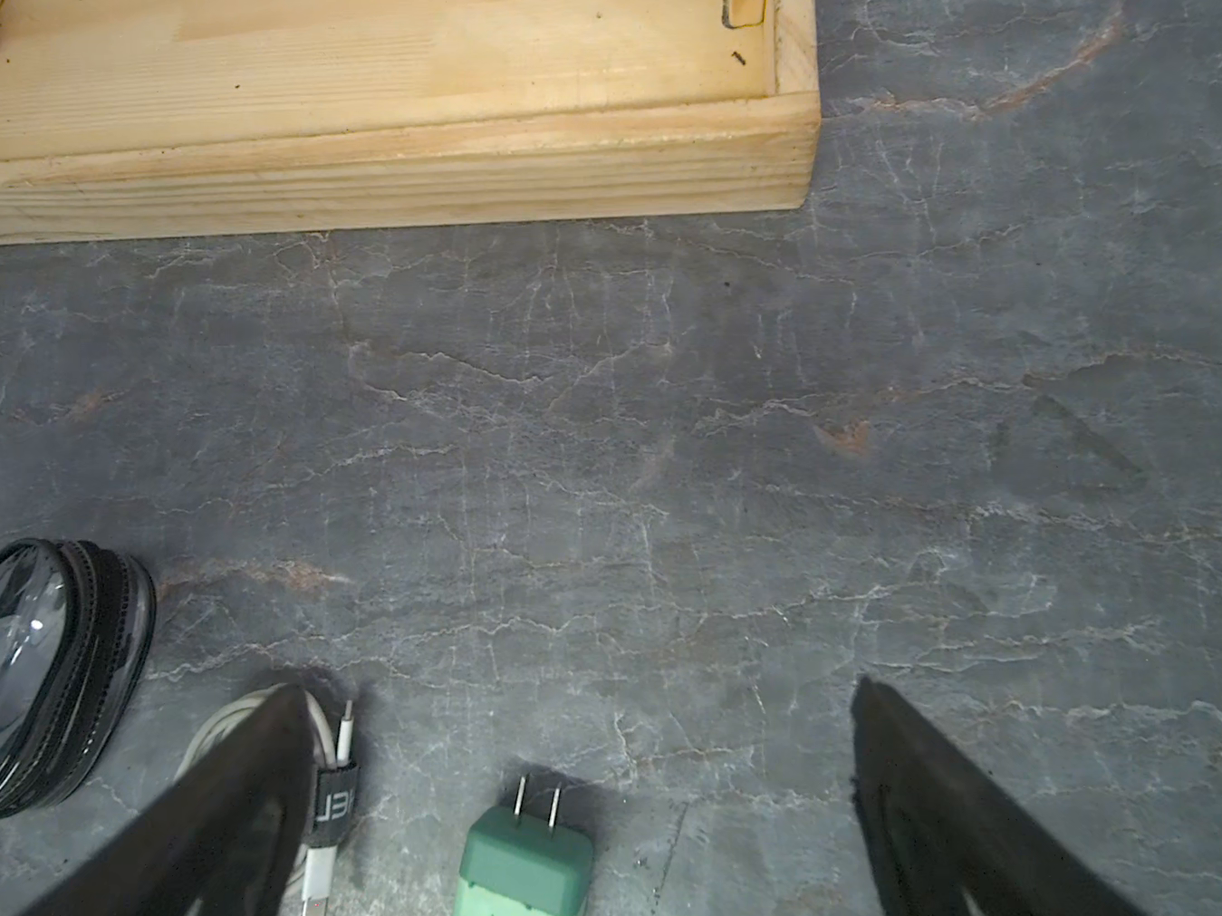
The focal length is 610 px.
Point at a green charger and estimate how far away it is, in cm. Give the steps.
Pixel: (522, 876)
Opposite edges: (463, 854), (591, 876)
Span in the image = sqrt((591 - 463)**2 + (876 - 854)**2) = 130 px
Physical span ~ 4.3 cm
Distance = focal length * physical span / span in the image = 610 * 4.3 / 130 = 20.2 cm
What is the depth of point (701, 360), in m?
0.27
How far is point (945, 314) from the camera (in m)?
0.25
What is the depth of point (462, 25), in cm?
34.5
